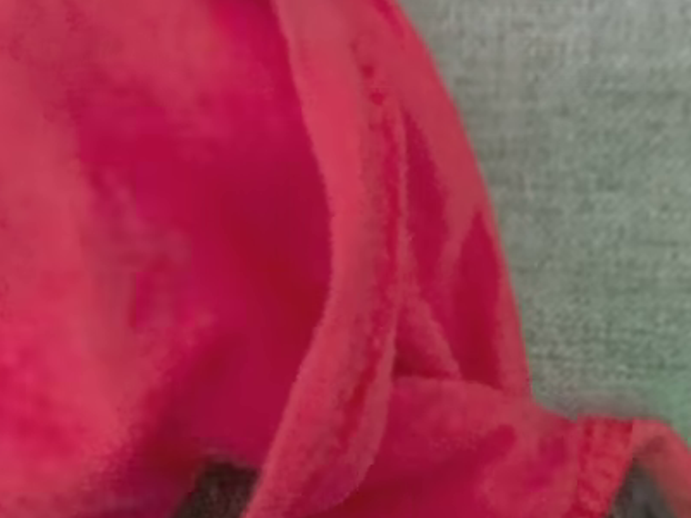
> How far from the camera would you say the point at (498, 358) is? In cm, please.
Approximately 8.8cm
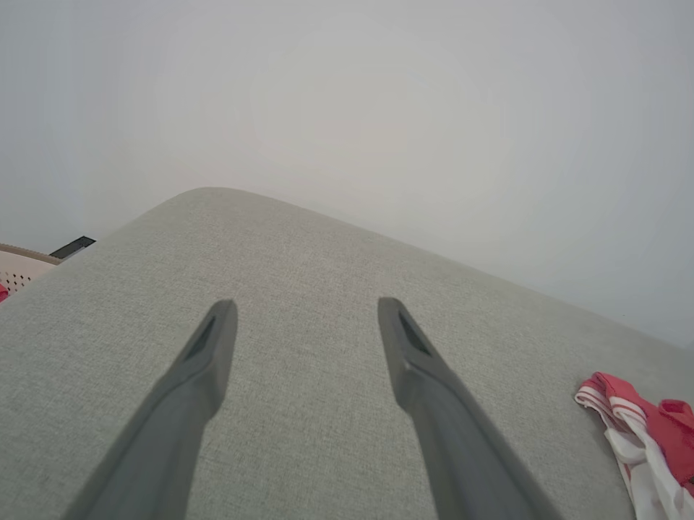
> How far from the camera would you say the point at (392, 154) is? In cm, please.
Approximately 61.9cm
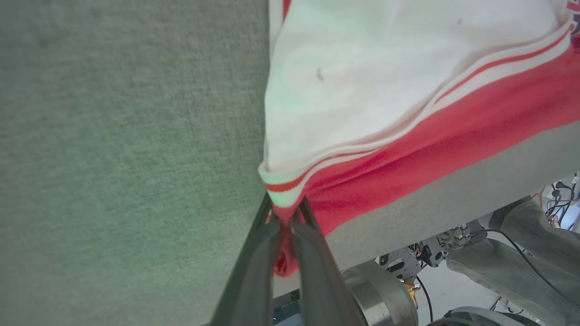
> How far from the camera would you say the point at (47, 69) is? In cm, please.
Approximately 6.0cm
